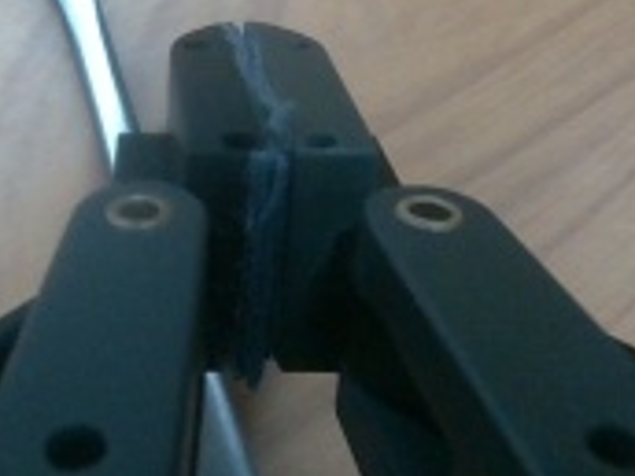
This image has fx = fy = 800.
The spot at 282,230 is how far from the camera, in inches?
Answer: About 3.3 inches.
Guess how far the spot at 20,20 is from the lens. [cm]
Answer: About 10.3 centimeters.
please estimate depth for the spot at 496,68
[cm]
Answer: About 12.2 centimeters.
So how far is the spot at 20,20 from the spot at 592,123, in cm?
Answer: About 8.5 centimeters.
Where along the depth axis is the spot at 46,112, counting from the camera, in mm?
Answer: About 104 millimeters.
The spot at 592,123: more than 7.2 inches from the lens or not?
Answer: No.
